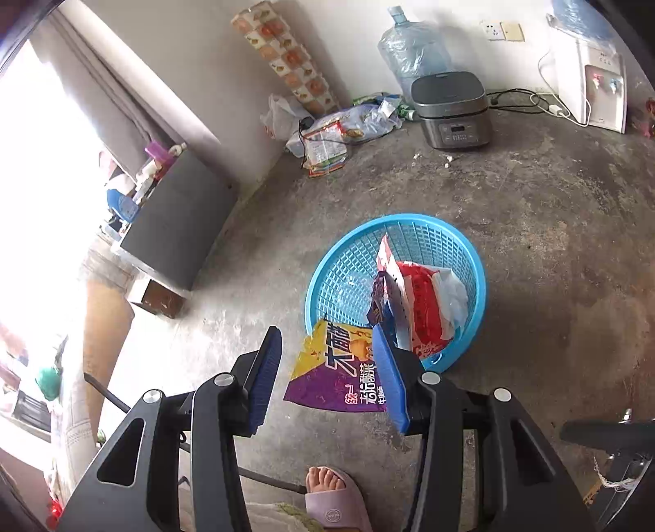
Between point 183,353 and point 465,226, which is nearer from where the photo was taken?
point 465,226

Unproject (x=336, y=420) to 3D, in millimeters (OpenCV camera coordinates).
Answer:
(24, 314, 464)

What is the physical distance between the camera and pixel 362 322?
1.283ft

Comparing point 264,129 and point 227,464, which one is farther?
point 264,129

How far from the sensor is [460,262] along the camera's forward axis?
0.306m

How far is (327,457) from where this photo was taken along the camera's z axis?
0.425 m

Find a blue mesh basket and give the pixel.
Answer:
[352,262]

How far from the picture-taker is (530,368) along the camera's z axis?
0.315 m

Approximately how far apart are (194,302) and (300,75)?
1.178 m

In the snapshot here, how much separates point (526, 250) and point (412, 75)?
2.513ft

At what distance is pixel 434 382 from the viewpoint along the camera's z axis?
7.1cm

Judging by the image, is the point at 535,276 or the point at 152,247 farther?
the point at 152,247

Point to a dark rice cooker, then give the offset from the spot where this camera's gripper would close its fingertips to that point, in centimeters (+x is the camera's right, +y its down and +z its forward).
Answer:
[452,109], offset (34.5, -47.3, 38.4)

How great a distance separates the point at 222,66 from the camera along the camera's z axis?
87.4cm

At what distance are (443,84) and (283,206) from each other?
0.752m

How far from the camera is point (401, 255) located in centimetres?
41.8

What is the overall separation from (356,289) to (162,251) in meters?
0.936

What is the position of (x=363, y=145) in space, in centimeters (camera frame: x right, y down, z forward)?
(15.5, -50.4, 92.4)

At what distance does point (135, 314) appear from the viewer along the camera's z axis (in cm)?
139.9
